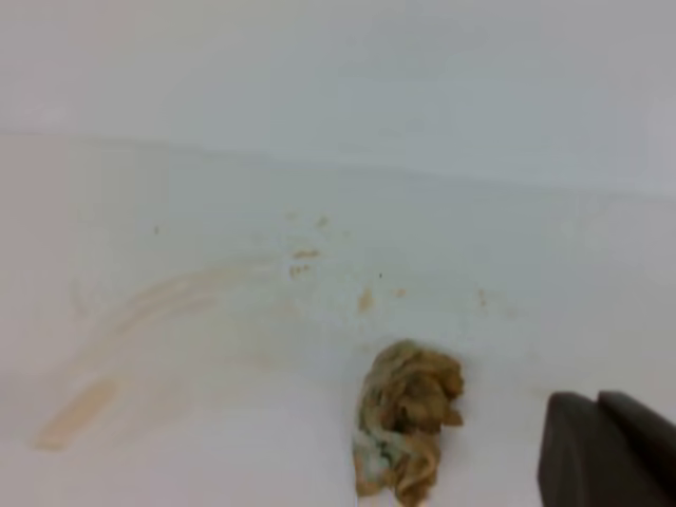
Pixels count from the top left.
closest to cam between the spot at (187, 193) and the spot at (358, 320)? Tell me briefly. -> The closer one is the spot at (358, 320).
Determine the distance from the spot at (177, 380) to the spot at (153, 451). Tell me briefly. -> It comes to 0.059m.
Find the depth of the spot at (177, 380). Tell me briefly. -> 0.499m.
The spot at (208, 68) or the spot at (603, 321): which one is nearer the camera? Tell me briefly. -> It looks like the spot at (603, 321) is nearer.
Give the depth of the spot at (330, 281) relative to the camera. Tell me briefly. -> Estimated at 0.564m.
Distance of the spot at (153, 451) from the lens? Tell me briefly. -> Roughly 0.459m from the viewpoint.
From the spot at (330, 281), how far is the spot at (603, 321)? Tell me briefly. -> My estimate is 0.225m.
